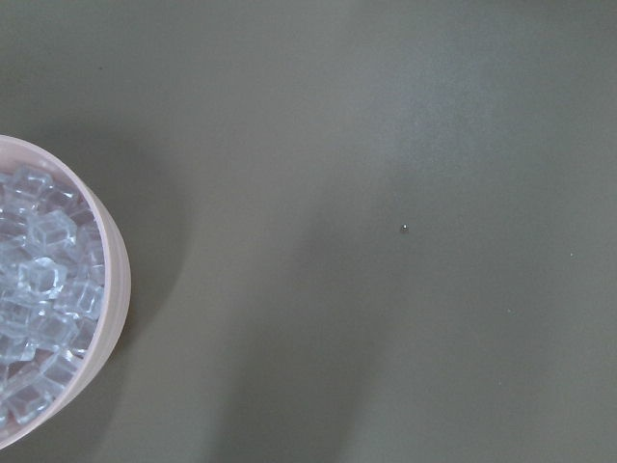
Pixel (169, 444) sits 33.8 cm from the camera.
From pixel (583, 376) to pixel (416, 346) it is 12.0 cm.
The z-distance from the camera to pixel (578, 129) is 35.6 cm.
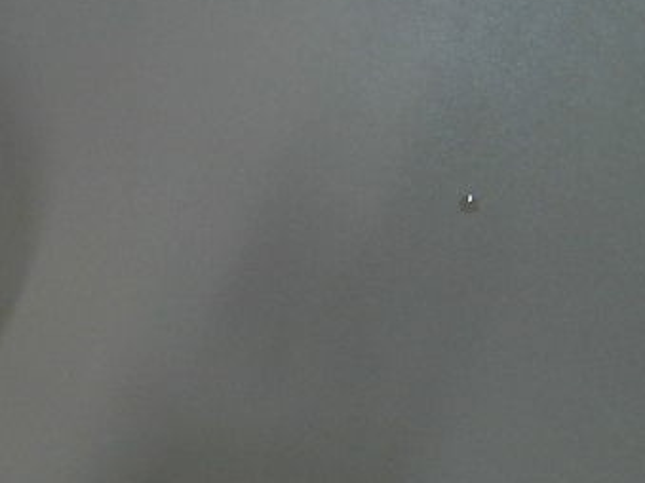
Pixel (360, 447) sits 33.7 cm from the camera.
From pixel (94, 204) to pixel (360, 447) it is 14.5 cm.
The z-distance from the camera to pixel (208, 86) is 36.6 cm.
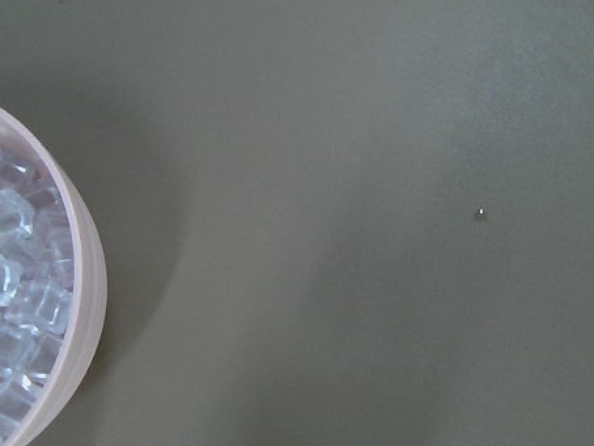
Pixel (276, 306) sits 34.9 cm from the camera.
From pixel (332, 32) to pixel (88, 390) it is 26.2 cm.
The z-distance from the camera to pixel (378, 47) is 37.5 cm.
